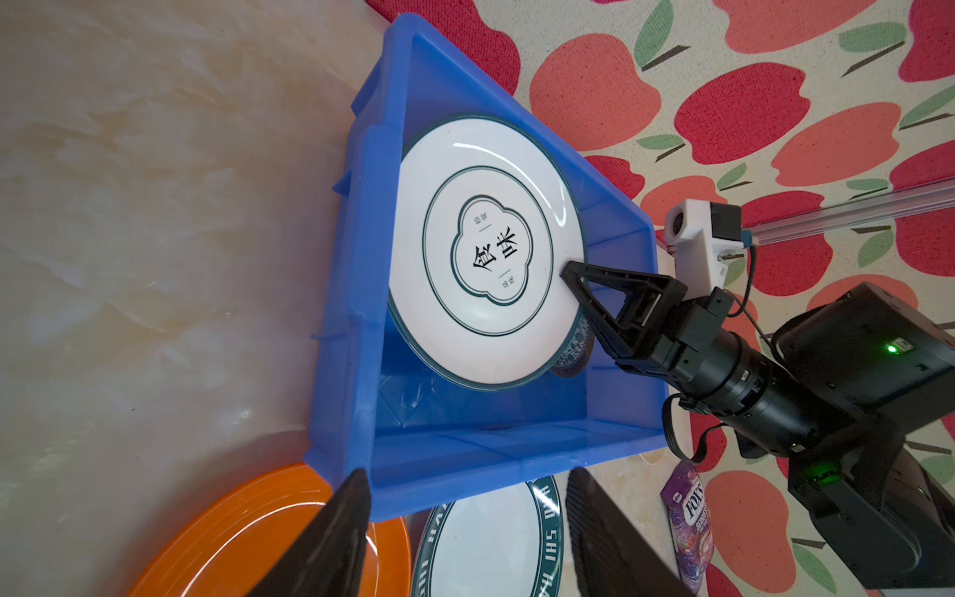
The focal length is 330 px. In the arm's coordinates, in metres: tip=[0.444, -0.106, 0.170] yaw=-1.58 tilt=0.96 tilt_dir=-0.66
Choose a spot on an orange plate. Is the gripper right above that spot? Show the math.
Orange plate: at (220, 556)
Where the gripper would land: (313, 433)
Error right in the image ≈ -0.035 m
Error up in the image ≈ -0.052 m
Image right, in the arm's axes = (cos(yaw), sin(yaw)) = (cos(-1.58), sin(-1.58)) = (-0.009, -1.000)
Image up, in the arm's axes = (-sin(yaw), cos(yaw)) = (1.000, -0.009)
Move = error right × image right + error up × image up = -0.035 × (-0.009, -1.000) + (-0.052) × (1.000, -0.009) = (-0.052, 0.035) m
New position = tip + move = (0.444, -0.106) + (-0.052, 0.035) = (0.392, -0.071) m
Distance to move = √((-0.052)² + 0.035²) = 0.063 m
Lined up (within 0.02 m)? 0.063 ≥ 0.02, so no
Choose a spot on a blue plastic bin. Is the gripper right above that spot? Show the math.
Blue plastic bin: at (455, 458)
Where the gripper would land: (313, 433)
Error right in the image ≈ 0.062 m
Error up in the image ≈ -0.013 m
Image right, in the arm's axes = (cos(yaw), sin(yaw)) = (cos(-1.58), sin(-1.58)) = (-0.009, -1.000)
Image up, in the arm's axes = (-sin(yaw), cos(yaw)) = (1.000, -0.009)
Move = error right × image right + error up × image up = 0.062 × (-0.009, -1.000) + (-0.013) × (1.000, -0.009) = (-0.014, -0.062) m
New position = tip + move = (0.444, -0.106) + (-0.014, -0.062) = (0.430, -0.168) m
Distance to move = √((-0.014)² + (-0.062)²) = 0.064 m
Lined up (within 0.02 m)? 0.064 ≥ 0.02, so no
